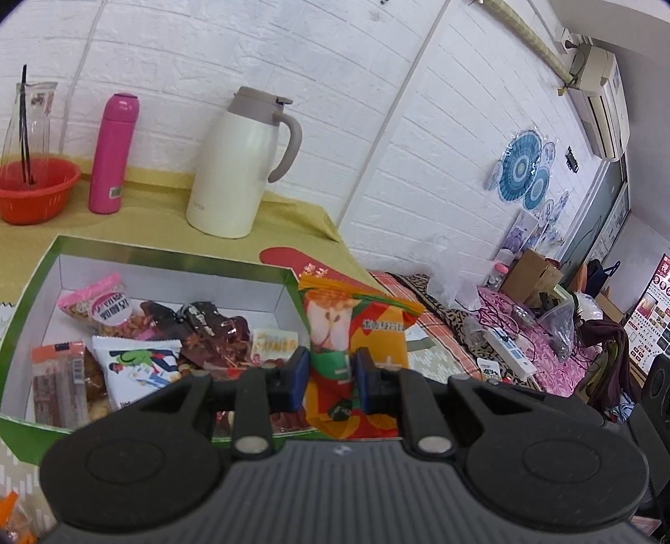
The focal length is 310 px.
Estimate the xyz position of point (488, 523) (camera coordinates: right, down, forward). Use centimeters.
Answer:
(2.4, 4.1, 3.6)

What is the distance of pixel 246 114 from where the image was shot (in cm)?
42.6

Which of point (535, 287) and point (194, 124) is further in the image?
point (535, 287)

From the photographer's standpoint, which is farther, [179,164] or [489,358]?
[489,358]

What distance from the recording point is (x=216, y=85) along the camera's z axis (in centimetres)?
44.8

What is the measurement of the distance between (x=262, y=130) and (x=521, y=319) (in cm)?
106.4

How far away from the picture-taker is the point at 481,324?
0.84 metres

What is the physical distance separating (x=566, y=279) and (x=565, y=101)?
175.0cm

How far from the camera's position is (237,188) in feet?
1.56

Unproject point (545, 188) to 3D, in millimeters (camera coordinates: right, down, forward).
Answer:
(951, -423, 1217)

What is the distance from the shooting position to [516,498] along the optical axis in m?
0.04

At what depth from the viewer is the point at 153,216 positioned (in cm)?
46.1

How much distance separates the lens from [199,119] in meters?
0.47

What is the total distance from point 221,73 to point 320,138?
0.26m

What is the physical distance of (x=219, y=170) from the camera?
45.4 centimetres

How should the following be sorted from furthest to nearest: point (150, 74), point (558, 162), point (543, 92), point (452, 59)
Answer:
1. point (558, 162)
2. point (543, 92)
3. point (452, 59)
4. point (150, 74)

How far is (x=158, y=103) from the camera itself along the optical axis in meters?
0.41

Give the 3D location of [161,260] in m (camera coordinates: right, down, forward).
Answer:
(-0.189, -0.018, 0.280)

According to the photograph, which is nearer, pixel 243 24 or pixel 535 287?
pixel 243 24

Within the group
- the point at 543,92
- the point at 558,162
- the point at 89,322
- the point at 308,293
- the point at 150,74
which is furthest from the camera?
the point at 558,162

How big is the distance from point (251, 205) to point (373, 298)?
16.46 inches

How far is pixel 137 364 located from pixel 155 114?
0.46 meters

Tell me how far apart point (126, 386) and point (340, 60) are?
64.6 centimetres
